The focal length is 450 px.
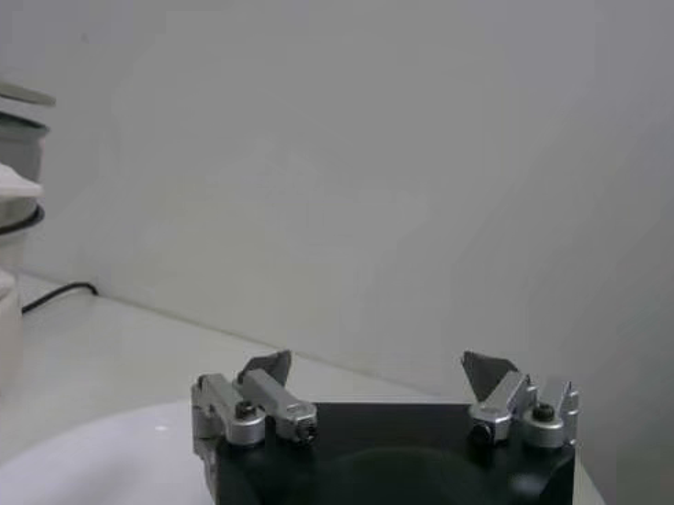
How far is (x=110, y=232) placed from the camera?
612mm

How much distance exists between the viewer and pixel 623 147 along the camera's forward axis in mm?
463

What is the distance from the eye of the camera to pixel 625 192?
0.471 m

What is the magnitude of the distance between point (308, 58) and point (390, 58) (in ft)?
0.314

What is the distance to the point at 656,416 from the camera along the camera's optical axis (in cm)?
50.3

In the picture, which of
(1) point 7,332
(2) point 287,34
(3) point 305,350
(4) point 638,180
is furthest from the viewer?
(3) point 305,350

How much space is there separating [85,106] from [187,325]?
31.3cm

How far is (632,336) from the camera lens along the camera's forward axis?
49.4 cm

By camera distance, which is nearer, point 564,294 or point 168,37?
point 564,294

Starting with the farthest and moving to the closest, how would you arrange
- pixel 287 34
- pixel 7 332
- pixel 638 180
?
pixel 287 34, pixel 638 180, pixel 7 332

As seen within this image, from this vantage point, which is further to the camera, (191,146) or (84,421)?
(191,146)

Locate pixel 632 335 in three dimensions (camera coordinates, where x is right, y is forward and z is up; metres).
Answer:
(0.337, 0.493, -0.095)

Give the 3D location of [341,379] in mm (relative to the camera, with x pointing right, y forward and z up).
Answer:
(6, 539, -152)

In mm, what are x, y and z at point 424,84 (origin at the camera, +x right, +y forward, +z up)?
(98, 497, 187)

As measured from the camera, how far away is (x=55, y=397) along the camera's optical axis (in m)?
0.396

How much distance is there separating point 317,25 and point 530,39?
0.235 m

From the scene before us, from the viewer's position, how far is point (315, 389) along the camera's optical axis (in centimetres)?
50.4

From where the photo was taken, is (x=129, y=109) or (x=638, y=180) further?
(x=129, y=109)

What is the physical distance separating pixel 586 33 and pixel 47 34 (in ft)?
2.130

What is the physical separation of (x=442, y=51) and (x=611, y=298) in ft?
1.099

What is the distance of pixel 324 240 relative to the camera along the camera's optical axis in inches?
21.65

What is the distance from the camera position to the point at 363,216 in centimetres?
53.5

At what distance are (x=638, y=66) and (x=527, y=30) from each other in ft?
0.392
